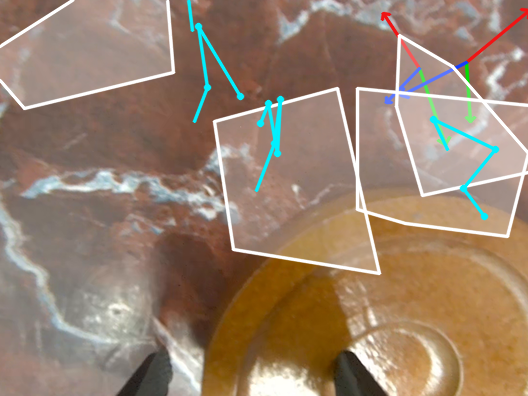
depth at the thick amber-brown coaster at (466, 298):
87 mm.
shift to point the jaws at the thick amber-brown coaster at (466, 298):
Right 59 mm, up 23 mm.
